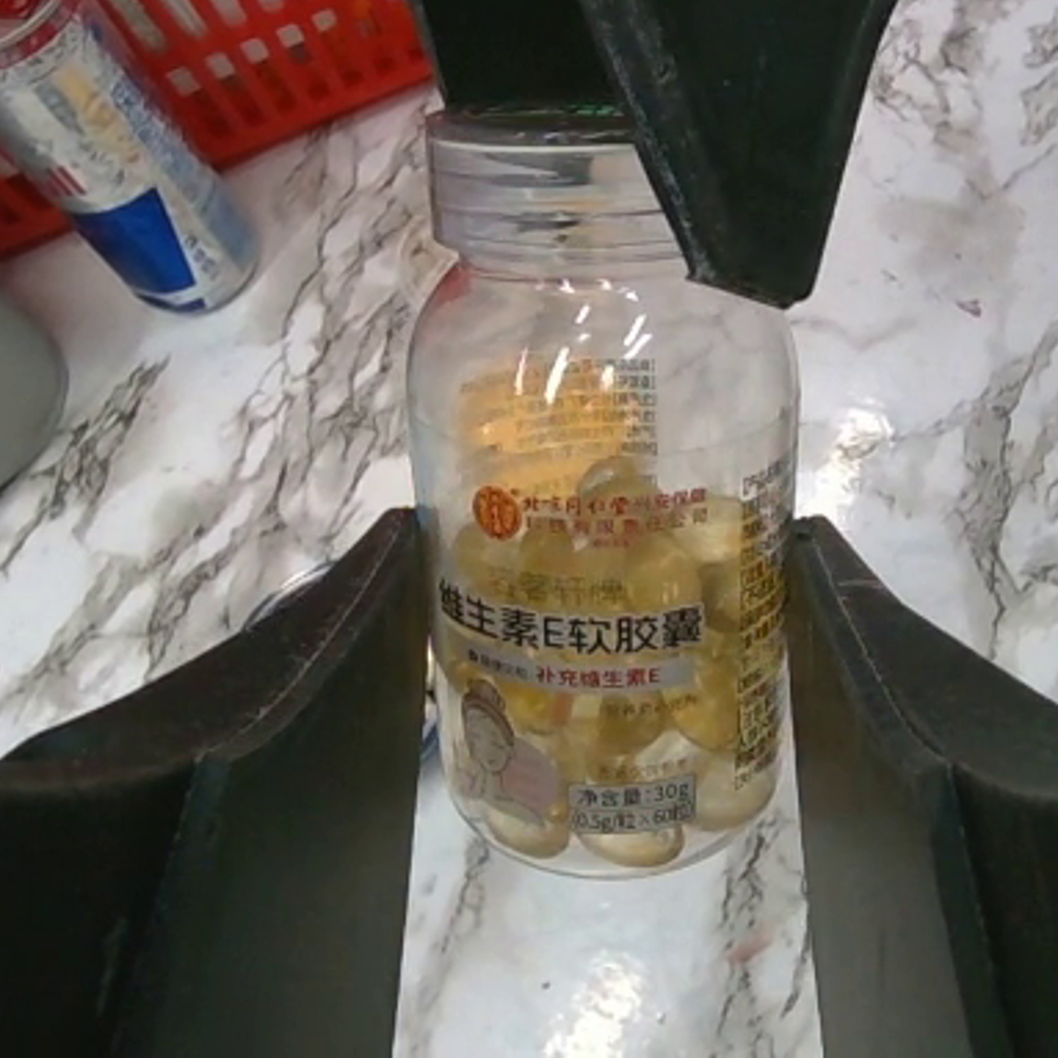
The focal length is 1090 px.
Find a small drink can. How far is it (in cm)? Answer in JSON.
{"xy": [4, 23], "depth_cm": 31.4}
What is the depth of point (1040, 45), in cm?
44.0
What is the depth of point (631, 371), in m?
0.12
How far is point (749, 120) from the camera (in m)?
0.11
